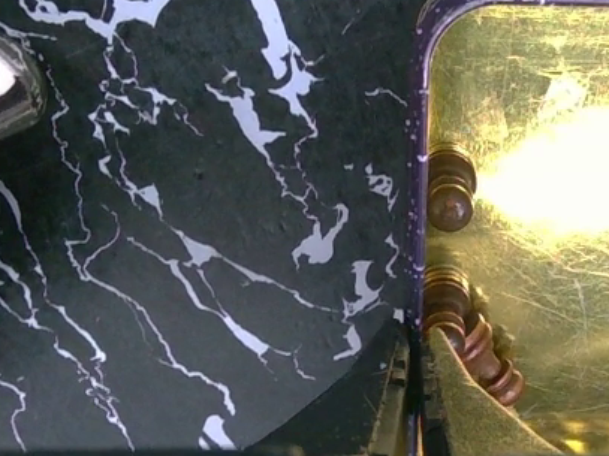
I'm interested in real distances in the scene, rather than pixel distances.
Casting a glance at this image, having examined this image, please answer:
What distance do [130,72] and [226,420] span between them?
0.11 m

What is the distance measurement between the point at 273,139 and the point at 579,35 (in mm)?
82

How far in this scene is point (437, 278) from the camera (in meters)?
0.17

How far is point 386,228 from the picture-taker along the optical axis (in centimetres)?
18.1

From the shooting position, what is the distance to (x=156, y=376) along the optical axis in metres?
0.21

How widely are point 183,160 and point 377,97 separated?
0.06 meters

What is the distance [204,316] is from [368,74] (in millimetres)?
88

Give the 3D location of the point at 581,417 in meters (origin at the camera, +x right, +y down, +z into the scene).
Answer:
(0.089, 0.061, 0.194)

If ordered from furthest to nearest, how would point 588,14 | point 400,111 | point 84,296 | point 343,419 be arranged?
point 84,296 > point 400,111 > point 588,14 > point 343,419

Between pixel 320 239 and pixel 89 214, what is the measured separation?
65mm

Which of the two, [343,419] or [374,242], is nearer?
[343,419]

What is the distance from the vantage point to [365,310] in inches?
7.59

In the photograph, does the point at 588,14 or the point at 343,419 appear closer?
the point at 343,419

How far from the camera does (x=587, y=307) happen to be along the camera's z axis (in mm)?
177

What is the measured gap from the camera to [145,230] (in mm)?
193

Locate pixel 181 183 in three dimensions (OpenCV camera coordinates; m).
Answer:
(-0.032, -0.012, 0.185)

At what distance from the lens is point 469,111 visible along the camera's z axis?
0.525 feet

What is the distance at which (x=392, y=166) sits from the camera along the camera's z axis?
0.569 feet

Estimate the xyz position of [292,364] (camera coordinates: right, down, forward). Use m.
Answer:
(-0.003, 0.043, 0.205)

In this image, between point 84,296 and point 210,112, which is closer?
point 210,112

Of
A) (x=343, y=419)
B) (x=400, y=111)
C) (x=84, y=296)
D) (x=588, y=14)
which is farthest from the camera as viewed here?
(x=84, y=296)

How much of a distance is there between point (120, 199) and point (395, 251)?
0.08 meters

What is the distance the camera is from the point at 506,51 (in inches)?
5.98
